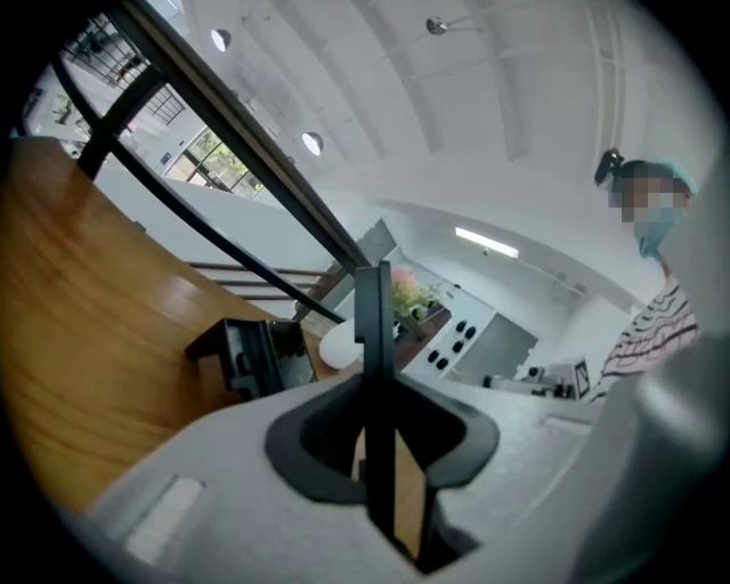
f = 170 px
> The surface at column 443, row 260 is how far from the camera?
386.4 cm
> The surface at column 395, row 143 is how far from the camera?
297.3 cm
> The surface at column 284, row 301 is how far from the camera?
213.1 cm
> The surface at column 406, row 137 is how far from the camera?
271.7 cm
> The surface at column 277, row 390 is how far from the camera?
16.4 cm
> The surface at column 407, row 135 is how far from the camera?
266.6 cm
